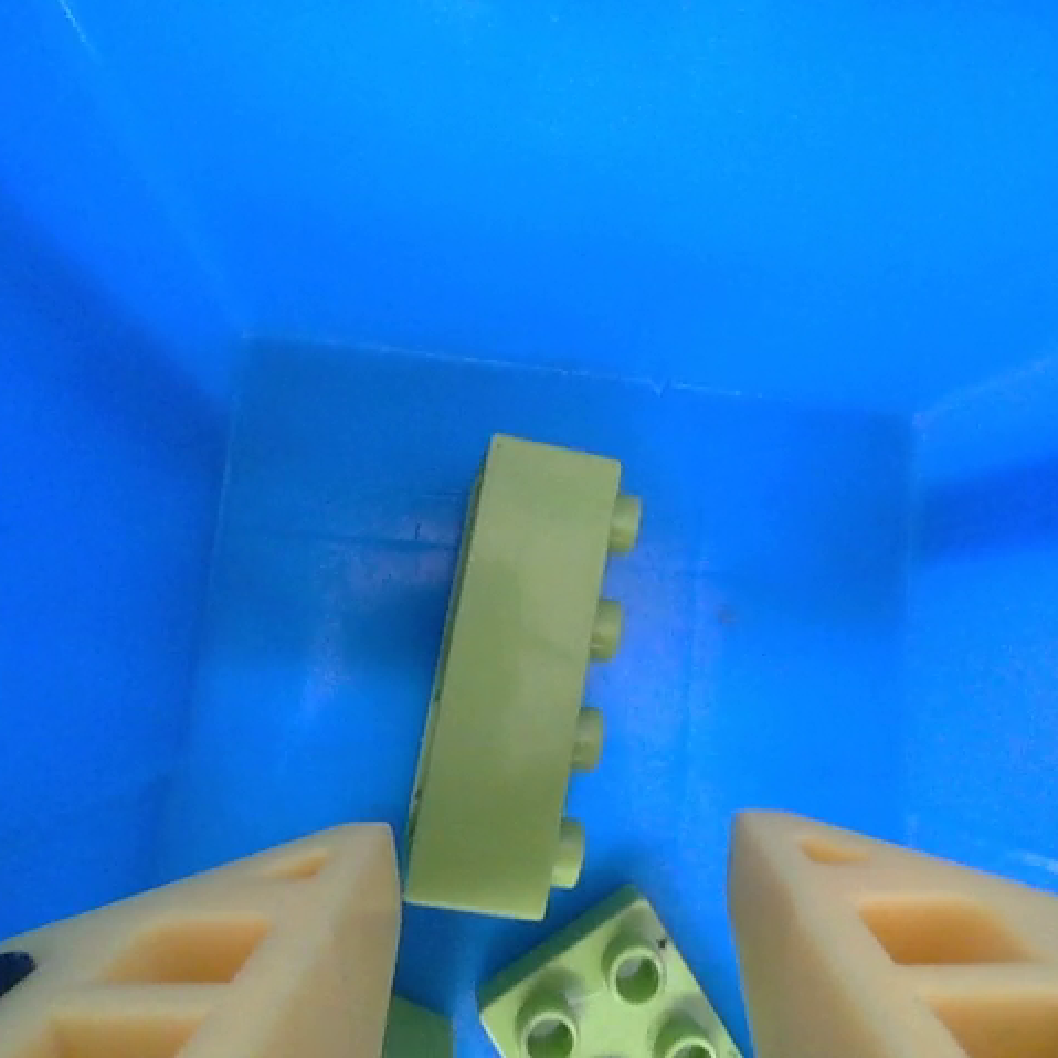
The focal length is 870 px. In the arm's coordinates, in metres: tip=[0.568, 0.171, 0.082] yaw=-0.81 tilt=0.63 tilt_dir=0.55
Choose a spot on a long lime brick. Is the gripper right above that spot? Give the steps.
Long lime brick: at (506, 685)
Going straight down, the gripper lands at: (536, 823)
Error right in the picture ≈ -0.004 m
Error up in the picture ≈ 0.019 m
Picture right, in the arm's axes = (cos(yaw), sin(yaw)) = (cos(-0.81), sin(-0.81)) = (0.689, -0.724)
Picture up, in the arm's axes = (-sin(yaw), cos(yaw)) = (0.724, 0.689)
Move = error right * picture right + error up * picture up = -0.004 * (0.689, -0.724) + 0.019 * (0.724, 0.689) = (0.011, 0.016) m
New position = tip + move = (0.568, 0.171) + (0.011, 0.016) = (0.579, 0.187) m
Distance to move = sqrt(0.011^2 + 0.016^2) = 0.019 m
Lined up (within 0.02 m)? 0.019 < 0.02, so yes
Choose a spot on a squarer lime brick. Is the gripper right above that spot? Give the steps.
Squarer lime brick: at (606, 999)
Going straight down, the gripper lands at: (536, 823)
Error right in the picture ≈ 0.013 m
Error up in the picture ≈ -0.030 m
Picture right, in the arm's axes = (cos(yaw), sin(yaw)) = (cos(-0.81), sin(-0.81)) = (0.689, -0.724)
Picture up, in the arm's axes = (-sin(yaw), cos(yaw)) = (0.724, 0.689)
Move = error right * picture right + error up * picture up = 0.013 * (0.689, -0.724) + (-0.030) * (0.724, 0.689) = (-0.013, -0.030) m
New position = tip + move = (0.568, 0.171) + (-0.013, -0.030) = (0.555, 0.141) m
Distance to move = sqrt((-0.013)^2 + (-0.030)^2) = 0.033 m
Lined up (within 0.02 m)? 0.033 >= 0.02, so no
